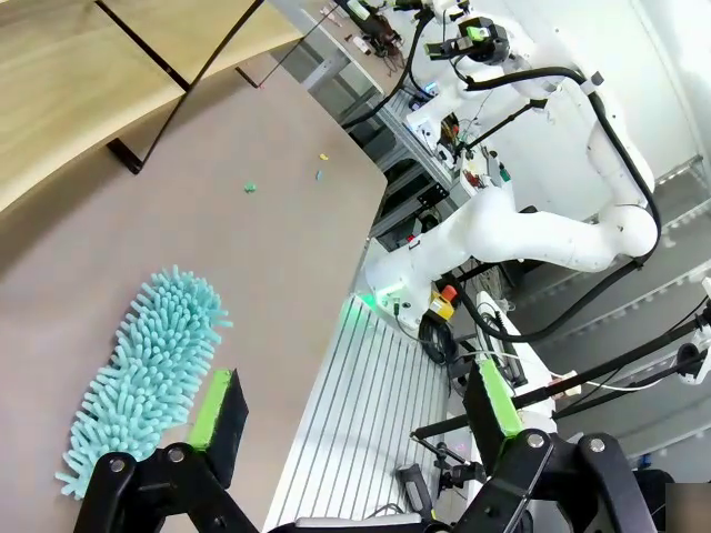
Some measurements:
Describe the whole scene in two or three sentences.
A gripper with black fingers and bright green pads reaches over a brownish surface where a fuzzy light-blue duster-like object and a few tiny coloured bits lie. A wooden panel with black metal legs or framing is at the upper left. On the right, a white robot arm with black cables stands beside a ridged metal surface, with more equipment behind it.
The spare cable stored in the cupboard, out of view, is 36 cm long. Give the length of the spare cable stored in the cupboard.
36 cm
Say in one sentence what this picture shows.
It shows a tilted view from a gripper in a robotics workspace, with a white robot arm on one side and a fuzzy light-blue item on a brownish surface on the other.
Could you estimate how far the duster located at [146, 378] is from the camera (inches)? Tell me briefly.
Seen from the camera, the duster located at [146, 378] lies at a depth of 14.5 in.
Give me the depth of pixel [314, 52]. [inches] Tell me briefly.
Seen from the camera, pixel [314, 52] lies at a depth of 131.6 in.
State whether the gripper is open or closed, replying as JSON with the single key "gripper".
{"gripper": "open"}
